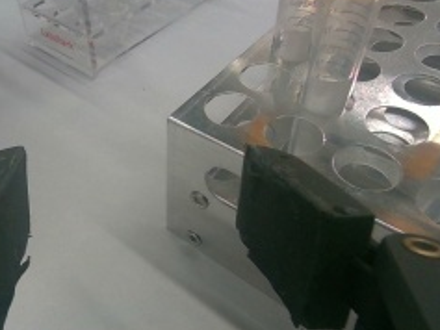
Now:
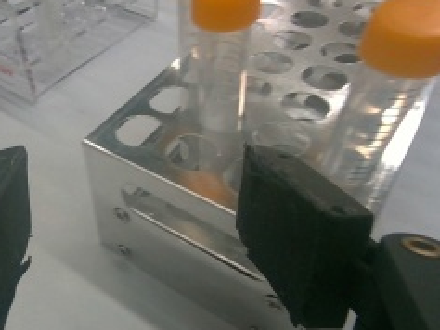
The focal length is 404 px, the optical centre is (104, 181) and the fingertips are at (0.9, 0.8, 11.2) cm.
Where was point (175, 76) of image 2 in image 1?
[266, 52]
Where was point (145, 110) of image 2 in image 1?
[235, 87]
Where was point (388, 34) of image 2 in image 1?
out of view
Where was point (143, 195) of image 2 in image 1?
[230, 179]
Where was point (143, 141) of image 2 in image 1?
[230, 121]
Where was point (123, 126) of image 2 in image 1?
[211, 104]
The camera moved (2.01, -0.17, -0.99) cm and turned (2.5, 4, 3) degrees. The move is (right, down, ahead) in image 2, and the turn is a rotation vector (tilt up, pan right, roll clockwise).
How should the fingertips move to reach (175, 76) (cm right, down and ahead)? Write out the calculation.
In image 1: (266, 52)
Lens distortion: small
With the camera's turn undone = (266, 52) rotated by (-2.5, -4, -3) degrees = (226, 67)
Shift in x = 226 - 175 = 51 px
Pixels from centre = 226 - 104 = 122 px
Depth = (focal length · move right - pixels from centre · move ahead) / shift = (404 · 2.01 - 122 · (-0.99)) / 51 = (812.04 - (-120.78)) / 51 = 932.82 / 51 = 18.3 cm
Right of the camera = (x - centre x) · depth / focal length = (175 - 104) · 18.3 / 404 = 3.2 cm
Down from the camera = (y - centre y) · depth / focal length = (76 - 181) · 18.3 / 404 = -4.8 cm
Offset = (right, down, depth) - fingertips = (3.2, -4.8, 18.3) - (0.9, 0.8, 11.2) = (2.3, -5.6, 7.1) cm
Between the fingers? no
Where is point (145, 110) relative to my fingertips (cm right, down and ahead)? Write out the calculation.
In image 1: (235, 87)
Lens distortion: small
With the camera's turn undone = (235, 87) rotated by (-2.5, -4, -3) degrees = (199, 101)
Shift in x = 199 - 145 = 54 px
Pixels from centre = 199 - 104 = 95 px
Depth = (focal length · move right - pixels from centre · move ahead) / shift = (404 · 2.01 - 95 · (-0.99)) / 54 = (812.04 - (-94.05)) / 54 = 906.09 / 54 = 16.8 cm
Right of the camera = (x - centre x) · depth / focal length = (145 - 104) · 16.8 / 404 = 1.7 cm
Down from the camera = (y - centre y) · depth / focal length = (110 - 181) · 16.8 / 404 = -3.0 cm
Offset = (right, down, depth) - fingertips = (1.7, -3.0, 16.8) - (0.9, 0.8, 11.2) = (0.8, -3.8, 5.6) cm
Between the fingers? no
